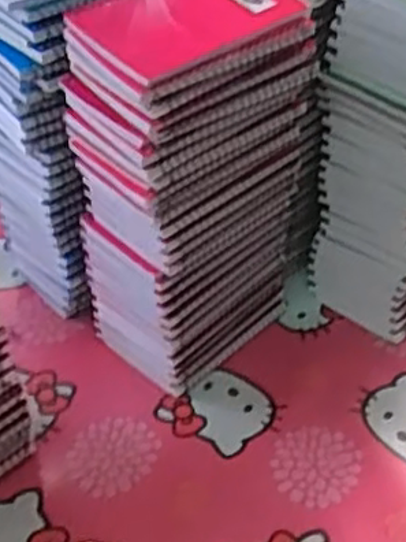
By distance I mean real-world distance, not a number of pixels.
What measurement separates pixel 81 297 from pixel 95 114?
0.216m

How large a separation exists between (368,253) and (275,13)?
22.2 cm

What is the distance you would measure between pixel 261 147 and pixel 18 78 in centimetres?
16.8

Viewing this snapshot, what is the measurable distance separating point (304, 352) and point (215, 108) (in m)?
0.252

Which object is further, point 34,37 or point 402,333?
point 402,333

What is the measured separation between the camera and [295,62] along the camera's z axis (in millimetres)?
541

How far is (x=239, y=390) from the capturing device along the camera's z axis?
661mm

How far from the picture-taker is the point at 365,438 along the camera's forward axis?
2.069ft

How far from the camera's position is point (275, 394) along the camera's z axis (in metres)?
0.662

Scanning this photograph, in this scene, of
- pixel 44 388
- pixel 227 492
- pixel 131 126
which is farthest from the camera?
pixel 44 388

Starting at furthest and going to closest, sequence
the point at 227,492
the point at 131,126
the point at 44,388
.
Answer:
the point at 44,388 → the point at 227,492 → the point at 131,126

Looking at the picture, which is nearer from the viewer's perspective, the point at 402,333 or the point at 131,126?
the point at 131,126

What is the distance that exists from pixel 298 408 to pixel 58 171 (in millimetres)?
251

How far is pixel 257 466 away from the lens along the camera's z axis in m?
0.614

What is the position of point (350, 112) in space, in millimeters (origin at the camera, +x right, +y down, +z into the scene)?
(107, -115, 614)

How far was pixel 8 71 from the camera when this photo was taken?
0.570 metres

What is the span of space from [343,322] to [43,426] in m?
0.256

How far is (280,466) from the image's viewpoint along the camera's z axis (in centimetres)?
61.4

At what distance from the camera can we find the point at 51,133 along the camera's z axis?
605mm

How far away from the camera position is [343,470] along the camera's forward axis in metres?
0.612

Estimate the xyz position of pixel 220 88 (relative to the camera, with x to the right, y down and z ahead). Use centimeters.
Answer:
(1.1, -10.9, 50.9)

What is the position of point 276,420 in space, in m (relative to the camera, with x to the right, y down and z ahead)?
(0.055, 0.111, 0.639)
